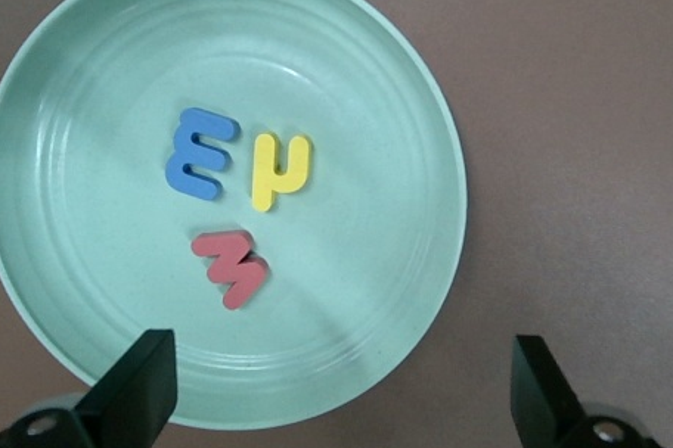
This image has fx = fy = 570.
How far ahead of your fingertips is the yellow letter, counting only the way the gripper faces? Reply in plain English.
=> Still 3.4 inches.
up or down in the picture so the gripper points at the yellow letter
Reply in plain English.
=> Up from the camera's view.
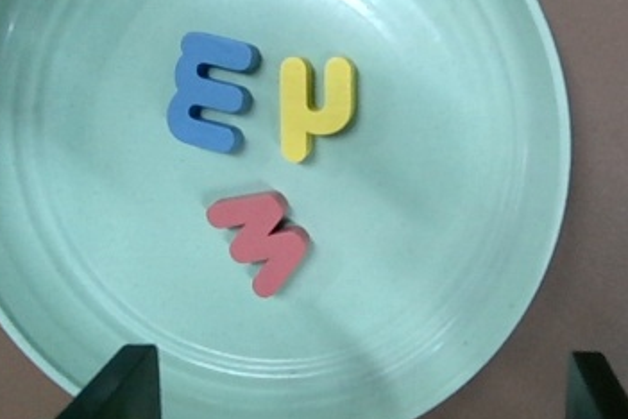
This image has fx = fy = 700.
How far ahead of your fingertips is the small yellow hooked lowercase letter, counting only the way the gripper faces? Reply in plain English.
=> Still 2.6 inches.
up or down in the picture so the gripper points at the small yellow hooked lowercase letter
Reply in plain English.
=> Up from the camera's view.
